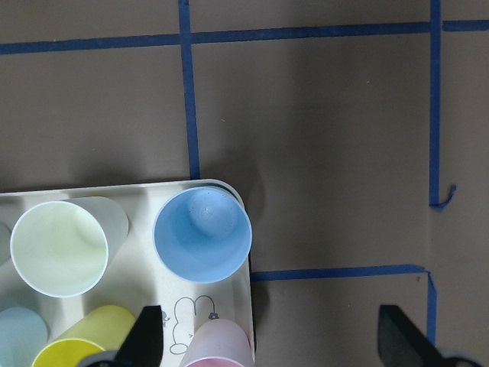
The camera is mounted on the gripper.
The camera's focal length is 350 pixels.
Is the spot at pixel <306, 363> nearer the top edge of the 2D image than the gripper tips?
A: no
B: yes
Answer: A: no
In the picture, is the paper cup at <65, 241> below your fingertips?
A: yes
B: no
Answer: B: no
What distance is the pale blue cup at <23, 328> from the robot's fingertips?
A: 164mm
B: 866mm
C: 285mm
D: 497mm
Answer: C: 285mm
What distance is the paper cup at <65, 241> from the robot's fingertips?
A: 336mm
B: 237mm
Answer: B: 237mm
